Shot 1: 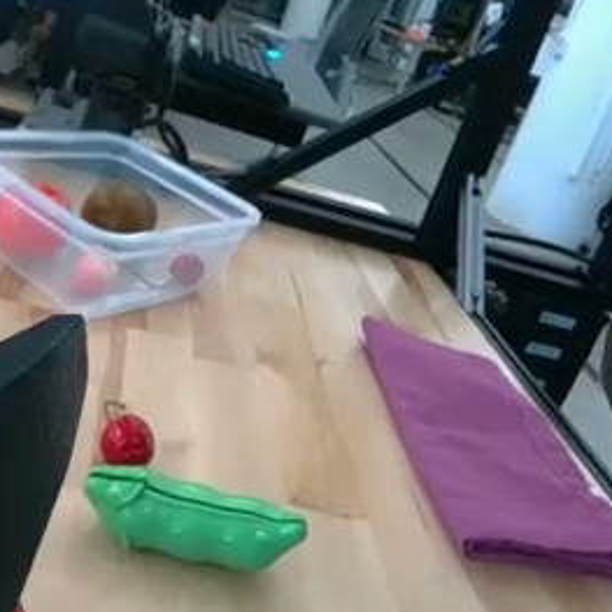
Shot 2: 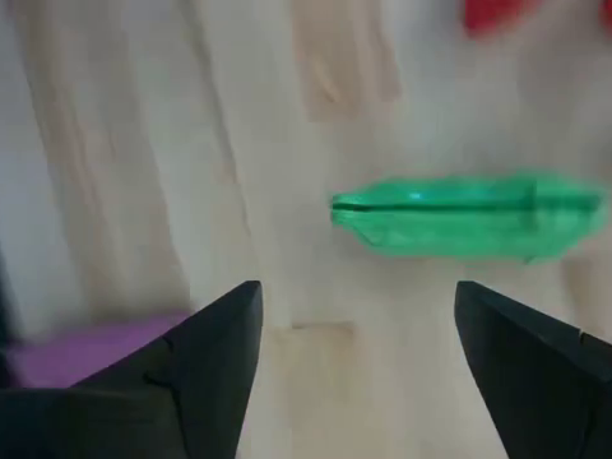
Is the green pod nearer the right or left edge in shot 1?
Left
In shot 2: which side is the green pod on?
Right
